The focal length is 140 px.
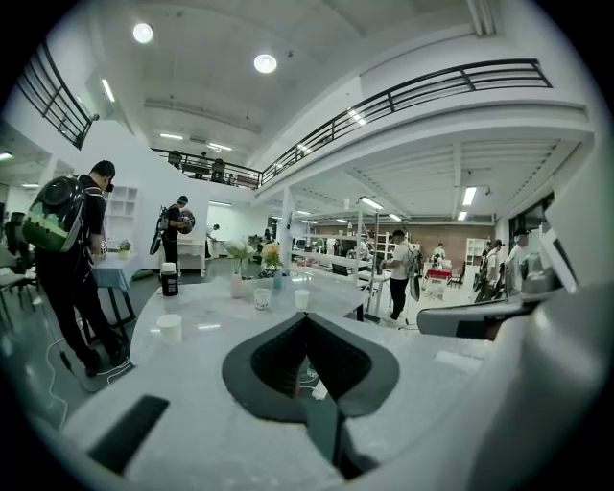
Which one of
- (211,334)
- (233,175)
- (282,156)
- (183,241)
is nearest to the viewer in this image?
(211,334)

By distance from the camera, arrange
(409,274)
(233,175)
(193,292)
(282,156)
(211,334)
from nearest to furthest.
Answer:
(211,334) < (193,292) < (409,274) < (282,156) < (233,175)

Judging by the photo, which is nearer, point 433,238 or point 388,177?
point 388,177

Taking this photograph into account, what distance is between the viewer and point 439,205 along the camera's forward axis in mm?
3653

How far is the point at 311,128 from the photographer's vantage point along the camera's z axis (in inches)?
156.12

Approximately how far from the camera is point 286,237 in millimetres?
3557

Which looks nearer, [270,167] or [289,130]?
[289,130]

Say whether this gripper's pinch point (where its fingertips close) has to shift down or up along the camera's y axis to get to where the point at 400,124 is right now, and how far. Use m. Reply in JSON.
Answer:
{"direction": "up", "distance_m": 1.581}

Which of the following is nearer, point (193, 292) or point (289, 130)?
point (193, 292)

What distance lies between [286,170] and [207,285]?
345.4 centimetres

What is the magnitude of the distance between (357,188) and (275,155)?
3506 millimetres

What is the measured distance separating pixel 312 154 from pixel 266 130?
3.653m

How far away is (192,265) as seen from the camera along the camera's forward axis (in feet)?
9.394

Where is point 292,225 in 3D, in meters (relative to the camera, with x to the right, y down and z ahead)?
(-0.361, -0.405, 3.605)

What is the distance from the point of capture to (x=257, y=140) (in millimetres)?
5239

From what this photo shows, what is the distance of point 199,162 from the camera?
3998 millimetres

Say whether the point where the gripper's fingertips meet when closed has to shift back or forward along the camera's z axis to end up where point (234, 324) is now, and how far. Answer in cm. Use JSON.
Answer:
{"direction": "forward", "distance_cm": 34.0}

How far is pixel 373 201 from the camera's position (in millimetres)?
3705

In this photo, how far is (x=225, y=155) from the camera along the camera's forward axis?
4.969 m

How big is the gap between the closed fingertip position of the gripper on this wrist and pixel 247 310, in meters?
0.585

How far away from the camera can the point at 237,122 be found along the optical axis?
429.6cm

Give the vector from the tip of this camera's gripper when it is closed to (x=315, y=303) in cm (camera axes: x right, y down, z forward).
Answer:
(3.6, 26.2, 59.6)

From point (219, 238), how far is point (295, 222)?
302.0cm

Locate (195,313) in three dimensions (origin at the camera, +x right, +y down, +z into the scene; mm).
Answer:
(-445, 286, 462)

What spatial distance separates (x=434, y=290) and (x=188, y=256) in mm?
6606

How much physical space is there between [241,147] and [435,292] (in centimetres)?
878.8

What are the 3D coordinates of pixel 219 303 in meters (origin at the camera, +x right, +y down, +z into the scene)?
(-0.404, 0.286, 0.584)
